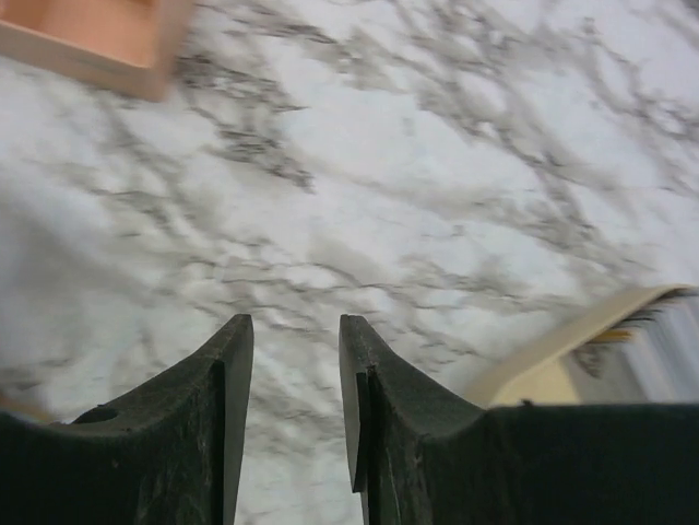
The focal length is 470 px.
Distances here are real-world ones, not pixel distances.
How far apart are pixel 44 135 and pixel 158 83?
0.250 feet

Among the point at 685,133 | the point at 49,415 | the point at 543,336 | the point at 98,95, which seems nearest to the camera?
the point at 49,415

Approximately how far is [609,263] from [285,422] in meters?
0.255

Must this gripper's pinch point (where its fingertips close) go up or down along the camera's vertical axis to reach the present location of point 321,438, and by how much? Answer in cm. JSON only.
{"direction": "down", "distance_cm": 8.8}

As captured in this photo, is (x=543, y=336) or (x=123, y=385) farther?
(x=543, y=336)

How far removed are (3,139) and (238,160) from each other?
138 mm

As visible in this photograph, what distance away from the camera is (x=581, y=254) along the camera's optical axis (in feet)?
1.139

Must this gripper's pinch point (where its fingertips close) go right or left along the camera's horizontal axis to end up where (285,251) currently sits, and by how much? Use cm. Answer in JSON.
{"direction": "left", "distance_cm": 2.4}

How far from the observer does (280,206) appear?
0.300 metres

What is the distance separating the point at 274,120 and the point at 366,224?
0.090 m

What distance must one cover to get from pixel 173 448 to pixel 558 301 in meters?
0.321

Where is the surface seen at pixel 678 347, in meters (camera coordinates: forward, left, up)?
(0.284, -0.190, -0.049)

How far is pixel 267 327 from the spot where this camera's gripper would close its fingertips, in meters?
0.146

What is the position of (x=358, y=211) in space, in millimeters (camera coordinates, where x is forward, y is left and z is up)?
(312, -5, 33)

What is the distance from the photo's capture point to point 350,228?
1.014 ft

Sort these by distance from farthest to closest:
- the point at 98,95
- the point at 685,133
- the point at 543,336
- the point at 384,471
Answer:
the point at 685,133, the point at 543,336, the point at 98,95, the point at 384,471

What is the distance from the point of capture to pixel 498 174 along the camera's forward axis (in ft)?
1.116

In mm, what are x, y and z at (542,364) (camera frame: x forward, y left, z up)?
(280, -111, -59)

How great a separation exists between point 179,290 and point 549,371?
24.6cm

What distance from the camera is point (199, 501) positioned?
8.0 cm

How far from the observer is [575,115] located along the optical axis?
1.188ft

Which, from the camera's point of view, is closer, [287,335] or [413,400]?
[413,400]

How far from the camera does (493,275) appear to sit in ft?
1.078

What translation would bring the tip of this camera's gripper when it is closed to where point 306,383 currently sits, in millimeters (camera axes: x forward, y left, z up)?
(141, 10, -55)

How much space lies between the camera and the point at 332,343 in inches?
11.67

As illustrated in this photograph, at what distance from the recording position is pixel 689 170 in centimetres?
38.0

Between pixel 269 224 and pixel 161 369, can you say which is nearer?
pixel 161 369
